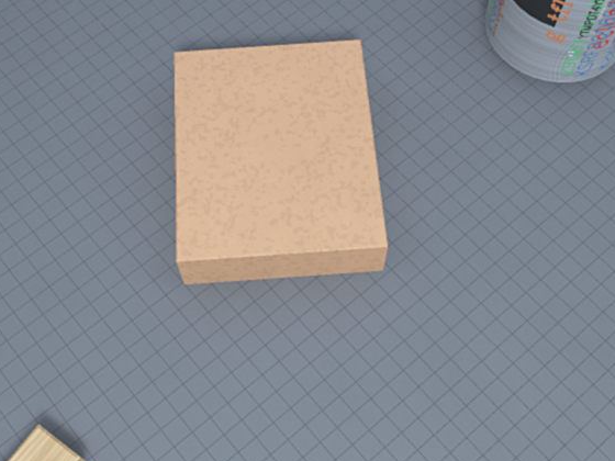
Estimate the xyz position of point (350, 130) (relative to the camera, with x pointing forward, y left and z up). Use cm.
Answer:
(45.9, -2.4, 5.5)

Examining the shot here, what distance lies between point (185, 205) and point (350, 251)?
0.296 feet

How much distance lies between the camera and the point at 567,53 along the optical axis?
0.480m

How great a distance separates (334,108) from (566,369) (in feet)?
0.610

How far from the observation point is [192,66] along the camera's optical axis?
478 mm

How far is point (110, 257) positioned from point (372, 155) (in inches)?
6.09

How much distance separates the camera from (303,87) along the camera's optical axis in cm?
47.2

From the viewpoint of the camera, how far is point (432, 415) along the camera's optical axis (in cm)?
42.2

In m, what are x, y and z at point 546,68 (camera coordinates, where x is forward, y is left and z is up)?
(0.496, -0.140, 0.095)

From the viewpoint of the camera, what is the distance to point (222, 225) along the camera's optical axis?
43.4 cm

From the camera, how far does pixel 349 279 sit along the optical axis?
0.455 metres

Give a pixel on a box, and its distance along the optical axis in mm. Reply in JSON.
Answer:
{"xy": [276, 164], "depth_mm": 450}

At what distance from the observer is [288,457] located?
413mm

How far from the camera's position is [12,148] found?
1.615 ft
